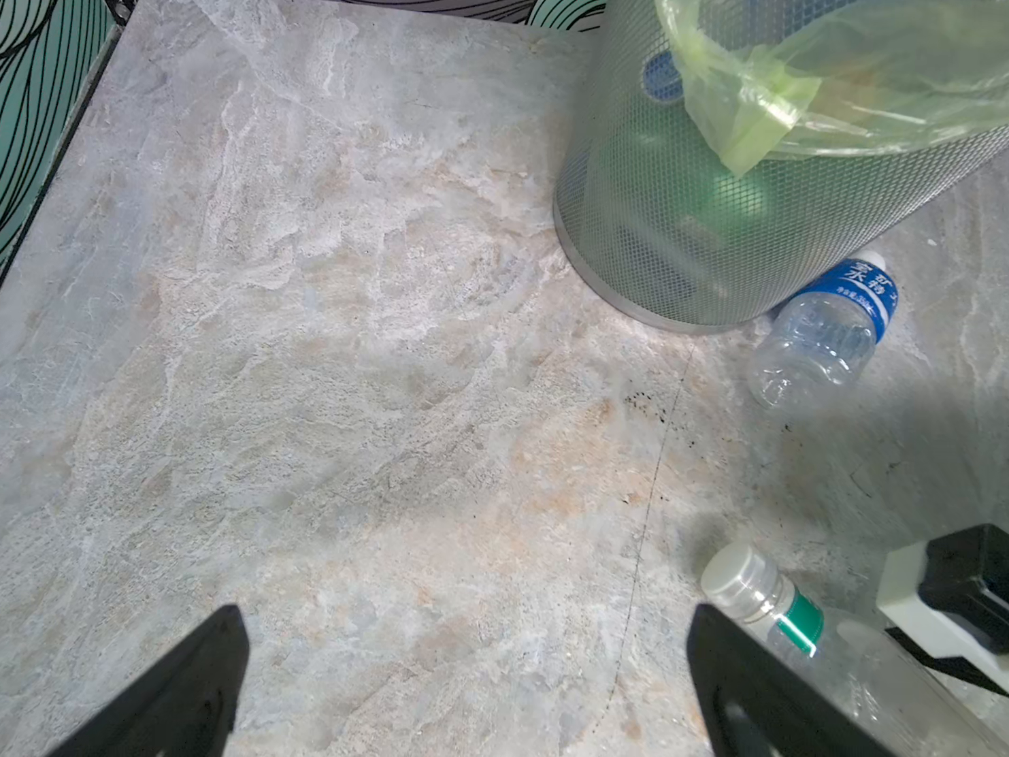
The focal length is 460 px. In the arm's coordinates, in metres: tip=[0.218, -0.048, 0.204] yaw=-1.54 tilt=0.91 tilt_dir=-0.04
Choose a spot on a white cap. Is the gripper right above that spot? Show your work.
White cap: at (737, 582)
Going straight down, the gripper lands at: (431, 605)
Offset right in the image ≈ 0.173 m
Offset up in the image ≈ 0.011 m
Image right, in the arm's axes = (cos(yaw), sin(yaw)) = (cos(-1.54), sin(-1.54)) = (0.031, -1.000)
Image up, in the arm's axes = (-sin(yaw), cos(yaw)) = (1.000, 0.031)
Move = offset right × image right + offset up × image up = 0.173 × (0.031, -1.000) + 0.011 × (1.000, 0.031) = (0.016, -0.173) m
Goal = tip + move = (0.218, -0.048) + (0.016, -0.173) = (0.234, -0.221) m
Distance to move = √(0.016² + (-0.173)²) = 0.174 m
Lined up (within 0.02 m)? 0.174 ≥ 0.02, so no
